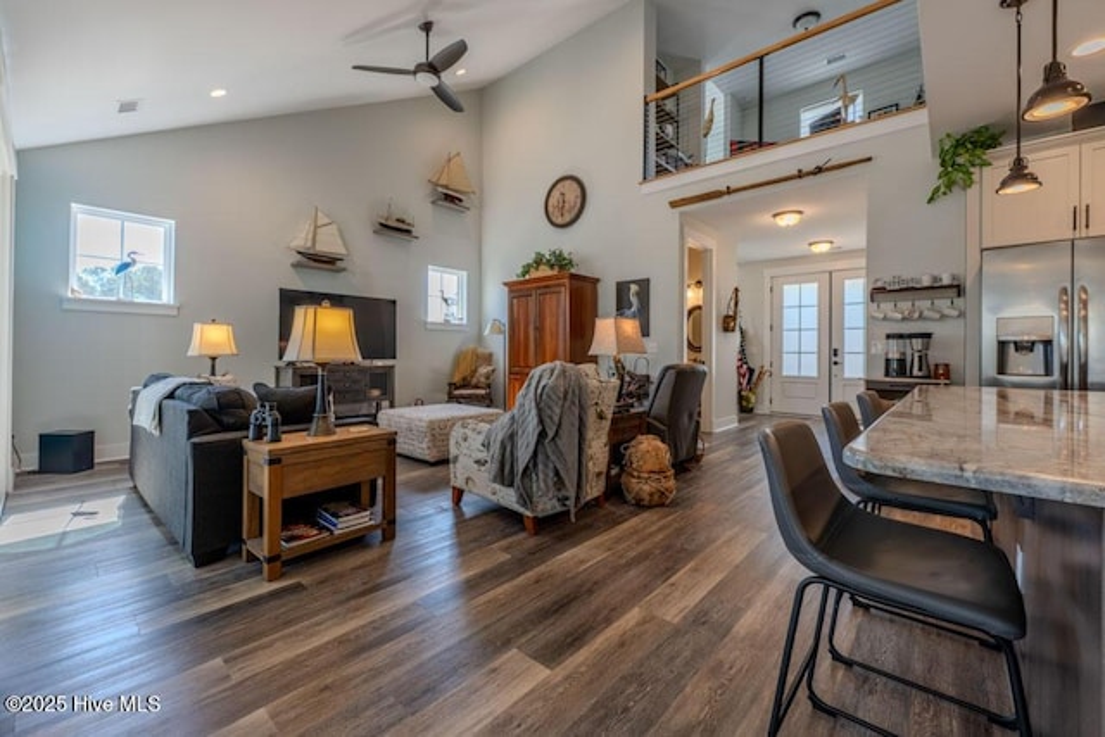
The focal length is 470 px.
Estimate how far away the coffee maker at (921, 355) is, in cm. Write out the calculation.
Edge pixels: (921, 332), (919, 378)
Actual span ≈ 36.4 cm
Apparent span = √((921 − 919)² + (378 − 332)²) = 46 px
Distance = focal length × actual span / apparent span = 470 × 36.4 / 46 = 371.9 cm
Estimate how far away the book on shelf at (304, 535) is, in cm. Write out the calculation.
Edge pixels: (281, 544), (327, 531)
Actual span ≈ 23.8 cm
Apparent span = √((327 − 281)² + (544 − 531)²) = 48 px
Distance = focal length × actual span / apparent span = 470 × 23.8 / 48 = 233.0 cm
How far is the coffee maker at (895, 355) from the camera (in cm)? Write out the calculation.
Edge pixels: (896, 333), (896, 377)
Actual span ≈ 37.1 cm
Apparent span = 377 − 333 = 44 px
Distance = focal length × actual span / apparent span = 470 × 37.1 / 44 = 396.3 cm
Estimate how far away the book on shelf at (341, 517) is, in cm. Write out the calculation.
Edge pixels: (316, 521), (371, 511)
Actual span ≈ 29.4 cm
Apparent span = √((371 − 316)² + (521 − 511)²) = 56 px
Distance = focal length × actual span / apparent span = 470 × 29.4 / 56 = 246.8 cm
